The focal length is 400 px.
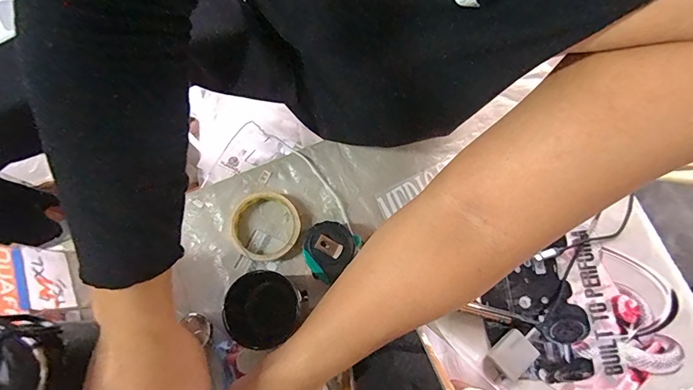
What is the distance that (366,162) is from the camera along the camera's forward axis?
0.57m

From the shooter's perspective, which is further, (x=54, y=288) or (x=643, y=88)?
(x=54, y=288)

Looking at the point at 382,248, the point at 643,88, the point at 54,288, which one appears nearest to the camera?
the point at 643,88

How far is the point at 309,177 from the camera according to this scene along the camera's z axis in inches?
21.98

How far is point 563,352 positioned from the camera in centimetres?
51.4

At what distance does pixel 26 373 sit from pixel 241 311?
0.762 ft

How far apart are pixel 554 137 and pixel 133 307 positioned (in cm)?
28.8

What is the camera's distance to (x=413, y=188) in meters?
0.56

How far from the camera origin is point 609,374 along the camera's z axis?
1.670ft

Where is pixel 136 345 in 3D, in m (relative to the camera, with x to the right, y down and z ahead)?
(-0.145, 0.104, 0.279)

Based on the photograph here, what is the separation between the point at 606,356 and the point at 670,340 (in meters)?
0.09

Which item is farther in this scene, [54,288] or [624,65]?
[54,288]

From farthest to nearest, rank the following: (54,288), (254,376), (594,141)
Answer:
(54,288)
(254,376)
(594,141)

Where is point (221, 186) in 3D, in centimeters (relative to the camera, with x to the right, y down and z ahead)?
(-17.3, -1.2, 55.7)

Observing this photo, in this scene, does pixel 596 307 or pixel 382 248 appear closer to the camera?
pixel 382 248

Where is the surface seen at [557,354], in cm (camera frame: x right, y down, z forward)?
(26.8, 20.3, 51.4)

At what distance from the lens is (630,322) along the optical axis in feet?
1.73

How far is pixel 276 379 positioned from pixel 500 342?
0.984 feet

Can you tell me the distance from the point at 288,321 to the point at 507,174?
1.100 ft

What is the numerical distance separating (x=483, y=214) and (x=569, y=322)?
0.35m

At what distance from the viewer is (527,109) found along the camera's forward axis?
0.26 metres

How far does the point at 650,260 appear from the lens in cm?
54.0

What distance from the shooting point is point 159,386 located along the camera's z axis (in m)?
0.29
